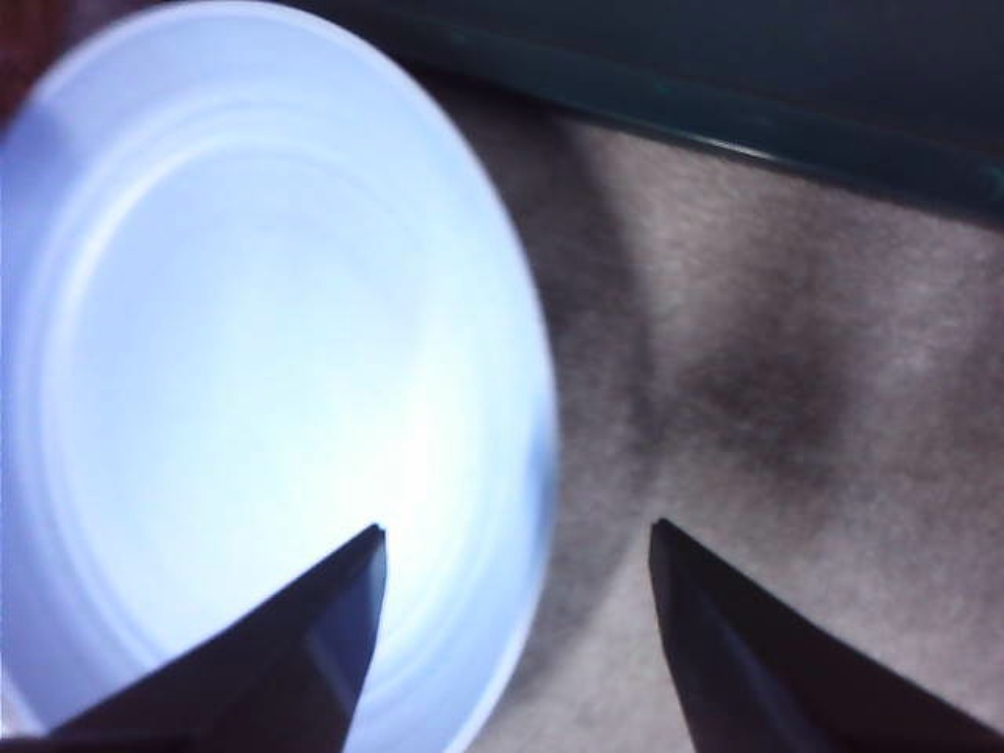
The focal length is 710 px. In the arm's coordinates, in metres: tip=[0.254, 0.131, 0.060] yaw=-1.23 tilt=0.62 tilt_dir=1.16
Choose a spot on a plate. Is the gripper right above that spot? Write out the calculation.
Plate: at (276, 341)
Where the gripper would land: (591, 515)
Offset right in the picture: about -0.083 m
Offset up in the picture: about 0.040 m
Picture right, in the arm's axes = (cos(yaw), sin(yaw)) = (cos(-1.23), sin(-1.23)) = (0.334, -0.942)
Picture up, in the arm's axes = (-sin(yaw), cos(yaw)) = (0.942, 0.334)
Move = offset right * picture right + offset up * picture up = -0.083 * (0.334, -0.942) + 0.040 * (0.942, 0.334) = (0.010, 0.092) m
New position = tip + move = (0.254, 0.131) + (0.010, 0.092) = (0.264, 0.223) m
Length of the move = sqrt(0.010^2 + 0.092^2) = 0.093 m
Lined up (within 0.02 m)? 0.093 >= 0.02, so no
